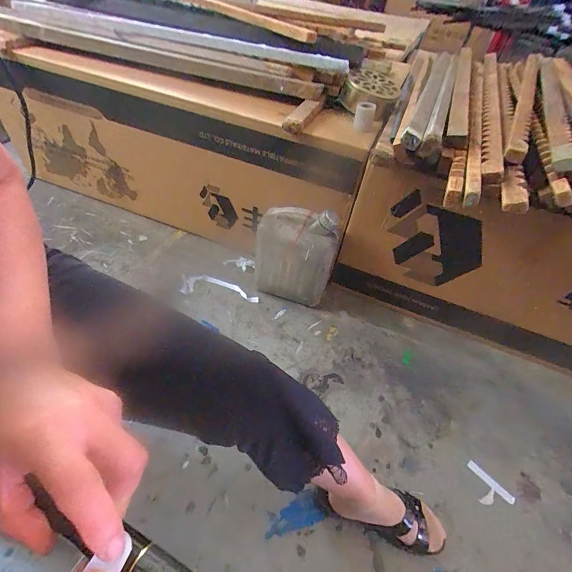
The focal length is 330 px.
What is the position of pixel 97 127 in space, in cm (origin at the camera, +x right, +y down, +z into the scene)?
(-53.5, -45.0, 92.4)

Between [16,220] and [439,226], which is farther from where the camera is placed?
[439,226]

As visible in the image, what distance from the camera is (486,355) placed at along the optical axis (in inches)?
35.49

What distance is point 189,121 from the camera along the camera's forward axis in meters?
0.852

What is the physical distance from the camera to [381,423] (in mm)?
751

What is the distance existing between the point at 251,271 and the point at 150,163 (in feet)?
1.421

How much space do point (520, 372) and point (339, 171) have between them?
72.6 centimetres

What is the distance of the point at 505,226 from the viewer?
671 mm

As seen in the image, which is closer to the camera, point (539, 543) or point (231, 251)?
point (539, 543)

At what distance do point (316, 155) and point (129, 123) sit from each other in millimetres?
534

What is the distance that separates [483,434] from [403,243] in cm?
48.3

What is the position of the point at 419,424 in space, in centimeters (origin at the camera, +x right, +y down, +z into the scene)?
(31.0, 32.0, 75.3)

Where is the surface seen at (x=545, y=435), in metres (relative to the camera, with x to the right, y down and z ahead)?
(0.612, 0.353, 0.768)

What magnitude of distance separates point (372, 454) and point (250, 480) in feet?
0.865

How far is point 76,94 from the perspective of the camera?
2.911 feet

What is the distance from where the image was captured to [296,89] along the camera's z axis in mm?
789

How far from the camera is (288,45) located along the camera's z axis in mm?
839

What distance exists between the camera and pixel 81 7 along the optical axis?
2.923 feet

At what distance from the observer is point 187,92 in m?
0.837

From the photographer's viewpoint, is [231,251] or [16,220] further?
[231,251]

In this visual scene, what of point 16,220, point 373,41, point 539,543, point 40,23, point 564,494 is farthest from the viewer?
point 373,41

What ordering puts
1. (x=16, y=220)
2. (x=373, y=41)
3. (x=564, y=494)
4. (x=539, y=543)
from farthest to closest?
(x=373, y=41) → (x=564, y=494) → (x=539, y=543) → (x=16, y=220)

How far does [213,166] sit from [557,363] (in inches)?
41.83
